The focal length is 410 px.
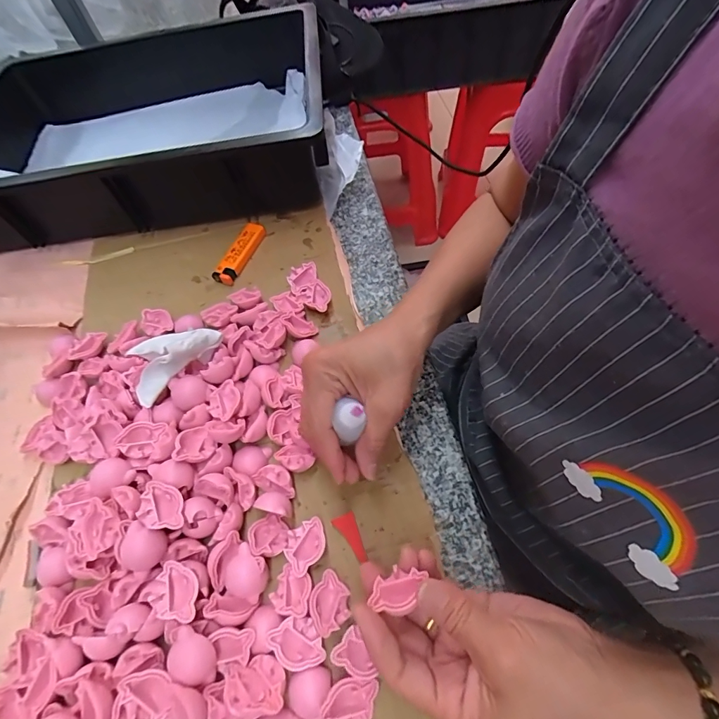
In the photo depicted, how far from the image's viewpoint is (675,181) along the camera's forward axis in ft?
0.536

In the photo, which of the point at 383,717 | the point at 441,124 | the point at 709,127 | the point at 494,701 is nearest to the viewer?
the point at 709,127

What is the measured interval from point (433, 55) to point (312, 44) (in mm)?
617

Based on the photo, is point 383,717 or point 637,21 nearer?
point 637,21

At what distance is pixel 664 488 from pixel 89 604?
1.128 feet

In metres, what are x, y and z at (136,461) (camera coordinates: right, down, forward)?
(-0.172, 0.078, 0.313)

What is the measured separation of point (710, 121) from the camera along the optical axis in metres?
0.150

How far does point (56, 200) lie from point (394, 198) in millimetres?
1429

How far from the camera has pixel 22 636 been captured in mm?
272

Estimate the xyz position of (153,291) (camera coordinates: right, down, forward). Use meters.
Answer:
(-0.225, -0.074, 0.444)

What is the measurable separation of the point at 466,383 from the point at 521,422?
0.174m

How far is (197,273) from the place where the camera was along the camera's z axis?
45.3cm

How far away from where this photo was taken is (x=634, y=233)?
179mm

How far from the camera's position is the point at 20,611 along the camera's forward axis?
0.297 metres

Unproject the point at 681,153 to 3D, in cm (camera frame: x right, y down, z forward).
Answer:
(12.7, -8.1, 16.1)

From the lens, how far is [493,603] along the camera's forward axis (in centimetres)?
25.0

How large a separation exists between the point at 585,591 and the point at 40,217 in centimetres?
66.0

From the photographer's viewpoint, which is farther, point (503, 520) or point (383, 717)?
point (503, 520)

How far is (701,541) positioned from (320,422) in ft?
0.638

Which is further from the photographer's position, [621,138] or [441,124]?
[441,124]

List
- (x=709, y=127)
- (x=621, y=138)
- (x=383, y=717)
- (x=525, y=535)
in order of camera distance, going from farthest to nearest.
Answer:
(x=525, y=535), (x=383, y=717), (x=621, y=138), (x=709, y=127)

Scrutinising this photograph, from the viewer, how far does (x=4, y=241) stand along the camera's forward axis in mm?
477

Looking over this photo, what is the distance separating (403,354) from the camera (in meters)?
0.273
